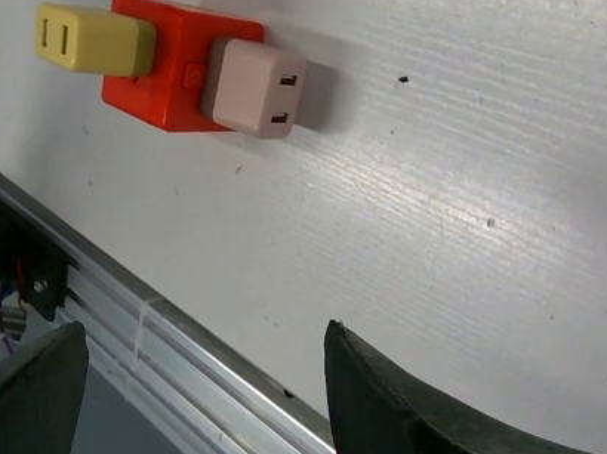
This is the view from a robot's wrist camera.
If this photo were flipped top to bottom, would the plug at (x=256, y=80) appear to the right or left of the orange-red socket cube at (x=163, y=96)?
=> right
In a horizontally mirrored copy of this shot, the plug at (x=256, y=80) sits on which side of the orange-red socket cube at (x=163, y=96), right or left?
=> left
